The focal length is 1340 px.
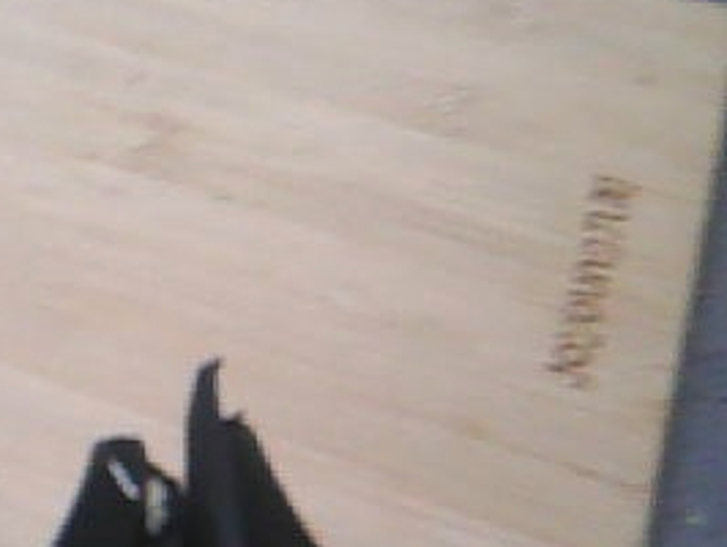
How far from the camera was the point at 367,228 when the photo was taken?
349 millimetres

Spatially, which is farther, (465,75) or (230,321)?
(465,75)

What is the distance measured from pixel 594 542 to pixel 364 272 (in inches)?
3.27

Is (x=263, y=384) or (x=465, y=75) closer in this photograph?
(x=263, y=384)

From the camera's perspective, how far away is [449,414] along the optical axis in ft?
1.040

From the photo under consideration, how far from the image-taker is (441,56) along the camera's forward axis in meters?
0.395

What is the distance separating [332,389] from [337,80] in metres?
0.106

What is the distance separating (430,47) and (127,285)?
0.410 ft

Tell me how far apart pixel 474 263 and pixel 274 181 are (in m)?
0.055

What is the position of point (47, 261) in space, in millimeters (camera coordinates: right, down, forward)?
(-78, -3, 329)

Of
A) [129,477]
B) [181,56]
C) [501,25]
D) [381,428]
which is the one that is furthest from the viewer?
[501,25]

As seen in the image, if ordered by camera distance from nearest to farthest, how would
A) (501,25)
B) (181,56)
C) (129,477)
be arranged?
1. (129,477)
2. (181,56)
3. (501,25)

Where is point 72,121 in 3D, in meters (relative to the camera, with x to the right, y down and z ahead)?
(-0.079, -0.041, 0.359)

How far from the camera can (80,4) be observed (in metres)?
0.391

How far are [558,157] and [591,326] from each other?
0.057 metres

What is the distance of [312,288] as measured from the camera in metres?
0.335

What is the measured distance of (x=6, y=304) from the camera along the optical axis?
319mm

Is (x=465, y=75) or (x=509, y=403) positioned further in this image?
(x=465, y=75)

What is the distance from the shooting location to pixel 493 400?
321 mm

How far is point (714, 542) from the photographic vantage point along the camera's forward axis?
32.6 centimetres

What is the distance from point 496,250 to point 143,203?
3.56 inches

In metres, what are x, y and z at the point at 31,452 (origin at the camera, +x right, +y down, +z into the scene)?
(-0.073, 0.040, 0.296)

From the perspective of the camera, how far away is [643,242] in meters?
0.359
